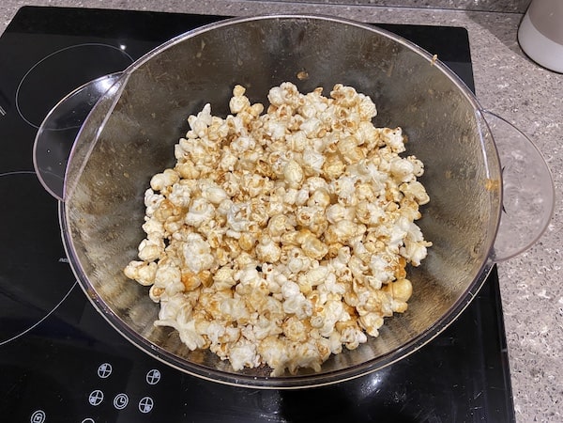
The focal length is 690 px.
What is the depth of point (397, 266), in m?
0.52
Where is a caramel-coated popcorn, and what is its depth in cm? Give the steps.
Location: (282, 229)
Edge pixels: (164, 325), (401, 131)
Size in the image = √((401 − 164)² + (325 − 131)²) = 306 px
True size ≈ 24.0 cm
Depth = focal length × true size ÷ size in the image = 690 × 24.0 ÷ 306 = 54.1 cm
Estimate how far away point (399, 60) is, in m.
0.56
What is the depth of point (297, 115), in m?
0.59
